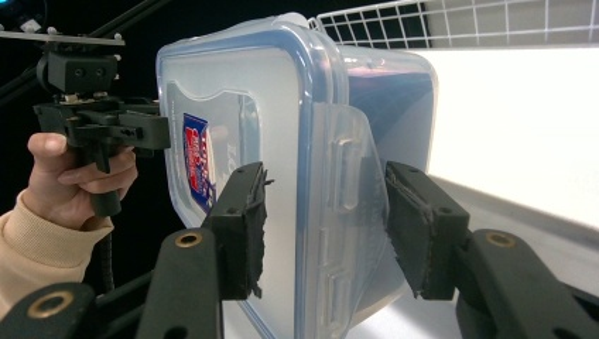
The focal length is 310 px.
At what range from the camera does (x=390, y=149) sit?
0.113 metres

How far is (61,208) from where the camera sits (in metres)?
0.287

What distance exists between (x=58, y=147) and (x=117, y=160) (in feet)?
0.153

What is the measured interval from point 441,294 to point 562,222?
1.105ft

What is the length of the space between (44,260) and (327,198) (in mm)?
347

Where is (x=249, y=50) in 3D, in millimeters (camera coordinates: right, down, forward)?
(-18, -43, 111)

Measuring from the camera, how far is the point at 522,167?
374 millimetres

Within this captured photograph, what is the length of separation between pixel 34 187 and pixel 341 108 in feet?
0.997

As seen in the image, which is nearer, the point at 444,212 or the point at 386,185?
the point at 444,212

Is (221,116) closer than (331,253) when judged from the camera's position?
No

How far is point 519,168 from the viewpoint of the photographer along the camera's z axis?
1.230ft

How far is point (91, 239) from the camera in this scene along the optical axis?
32.0 centimetres

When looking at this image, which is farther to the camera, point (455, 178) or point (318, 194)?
point (455, 178)

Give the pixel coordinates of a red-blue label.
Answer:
(198, 161)

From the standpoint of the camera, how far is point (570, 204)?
12.71 inches

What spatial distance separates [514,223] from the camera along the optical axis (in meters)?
0.335

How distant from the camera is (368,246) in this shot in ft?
0.342

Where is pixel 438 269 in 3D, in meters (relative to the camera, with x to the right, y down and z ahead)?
(0.034, 0.024, 0.074)
